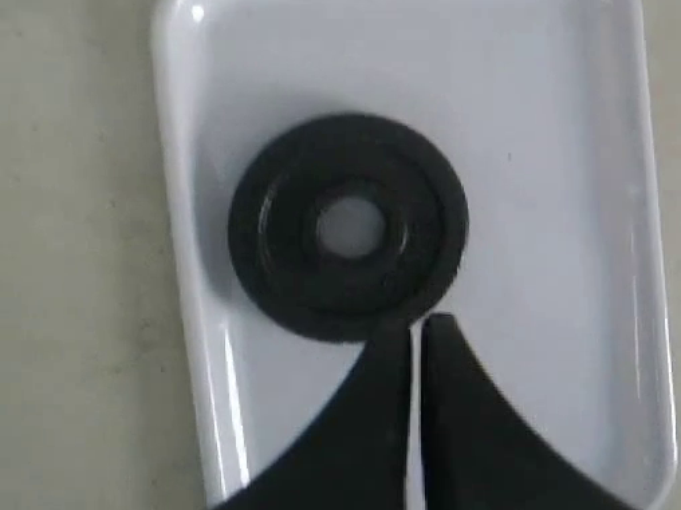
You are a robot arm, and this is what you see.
Please determine whether the black plate at pixel (346, 226) exceeds 9 cm in straight-line distance from the gripper's fingertips.
Answer:
yes
To get the white tray at pixel (563, 158) over to the black plate at pixel (346, 226), would it have to go right or left in the image?
Answer:
left
